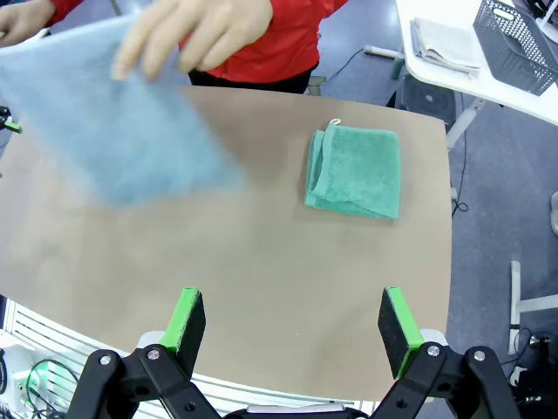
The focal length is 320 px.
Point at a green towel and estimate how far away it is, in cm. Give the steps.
Position in the image: (355, 170)
Endpoints: (308, 161), (399, 175)
Size in pixels = √((399 − 308)² + (175 − 161)²) = 92 px
Actual size ≈ 17.8 cm
Distance from the camera = focal length × actual size / size in pixels = 320 × 17.8 / 92 = 61.9 cm
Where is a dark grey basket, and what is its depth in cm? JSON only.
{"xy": [515, 35], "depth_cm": 75.1}
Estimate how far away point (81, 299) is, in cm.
53.7
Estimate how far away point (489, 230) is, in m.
1.464
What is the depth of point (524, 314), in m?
1.292
